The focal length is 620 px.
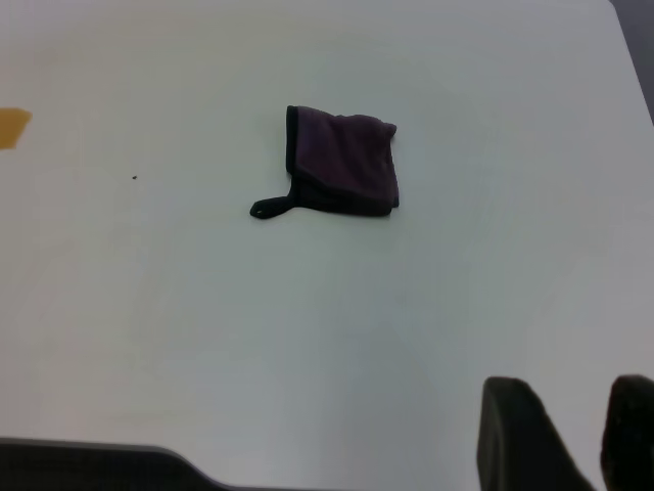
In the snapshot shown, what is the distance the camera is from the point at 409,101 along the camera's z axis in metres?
0.66

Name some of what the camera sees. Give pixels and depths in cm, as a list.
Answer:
- rag [342,162]: 58.6 cm

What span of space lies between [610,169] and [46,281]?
1.765 feet

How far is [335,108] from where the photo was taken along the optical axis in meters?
0.65

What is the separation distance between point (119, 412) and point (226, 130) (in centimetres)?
29.2

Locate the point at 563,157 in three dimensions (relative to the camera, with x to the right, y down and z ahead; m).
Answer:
(0.244, -0.095, 0.631)

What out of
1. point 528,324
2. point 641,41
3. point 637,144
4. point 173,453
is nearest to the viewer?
point 173,453

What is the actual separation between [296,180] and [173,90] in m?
0.18

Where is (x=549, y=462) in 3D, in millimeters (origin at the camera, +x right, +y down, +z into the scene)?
(33, 31, 92)

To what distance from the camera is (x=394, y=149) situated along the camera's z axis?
0.62m

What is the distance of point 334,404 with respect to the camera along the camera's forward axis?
481mm

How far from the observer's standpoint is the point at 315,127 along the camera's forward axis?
599 mm

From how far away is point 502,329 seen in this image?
0.52 metres

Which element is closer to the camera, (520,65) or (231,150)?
(231,150)

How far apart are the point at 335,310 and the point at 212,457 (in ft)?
0.50

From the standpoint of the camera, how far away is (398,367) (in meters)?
0.50

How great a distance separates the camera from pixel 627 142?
64.7cm

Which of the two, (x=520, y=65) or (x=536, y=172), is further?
(x=520, y=65)
